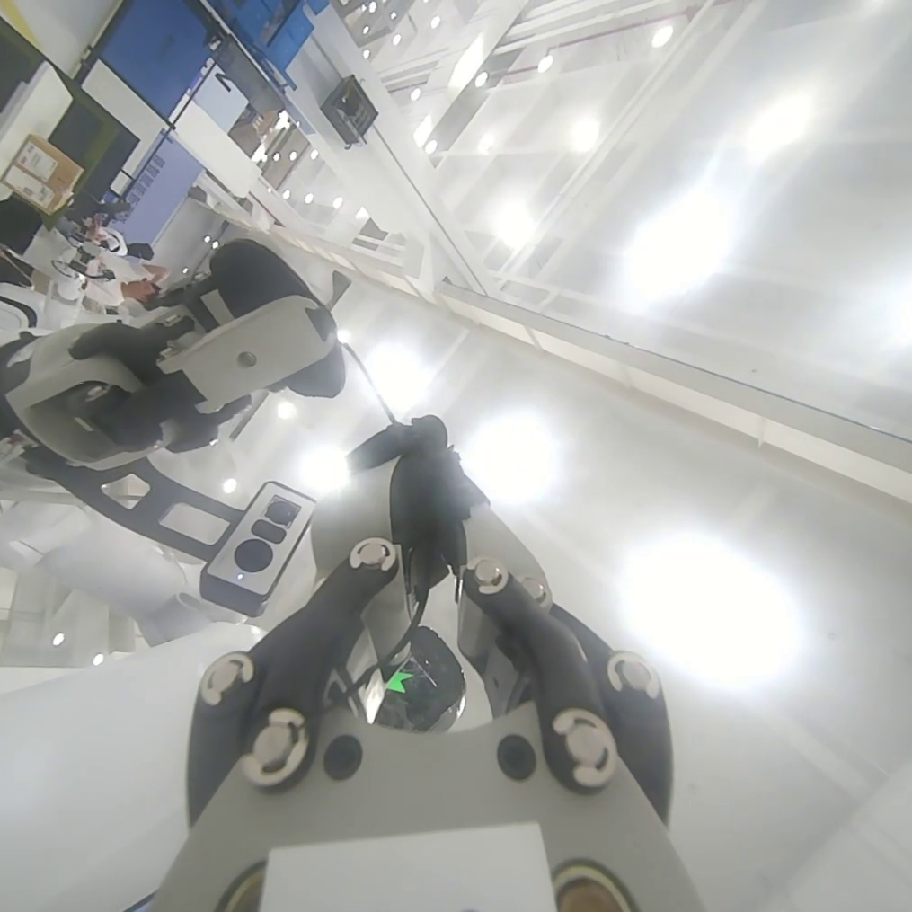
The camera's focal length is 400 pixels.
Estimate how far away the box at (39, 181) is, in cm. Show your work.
Real size ≈ 24.2 cm
Edges: (27, 201), (59, 150)
Size in the image = √((59 − 27)² + (201 − 150)²) = 60 px
Distance from the camera = focal length × real size ÷ size in the image = 400 × 24.2 ÷ 60 = 161.3 cm
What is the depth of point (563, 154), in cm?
440.5
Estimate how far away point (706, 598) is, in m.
2.790
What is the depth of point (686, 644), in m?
2.787
